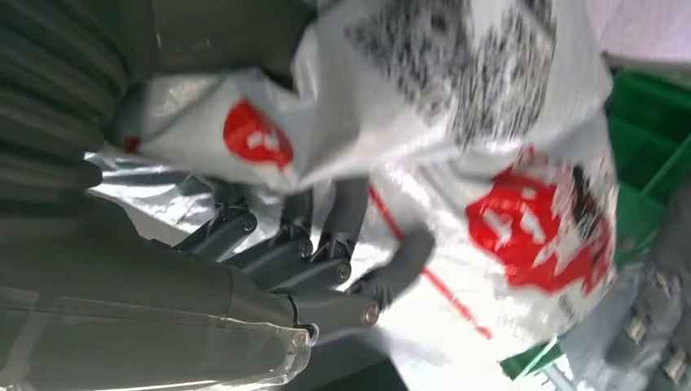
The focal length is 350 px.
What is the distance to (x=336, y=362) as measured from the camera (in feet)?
1.29

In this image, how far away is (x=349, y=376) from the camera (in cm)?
41.3

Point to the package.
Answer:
(505,212)

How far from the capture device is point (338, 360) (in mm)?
393

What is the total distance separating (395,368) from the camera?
0.42m
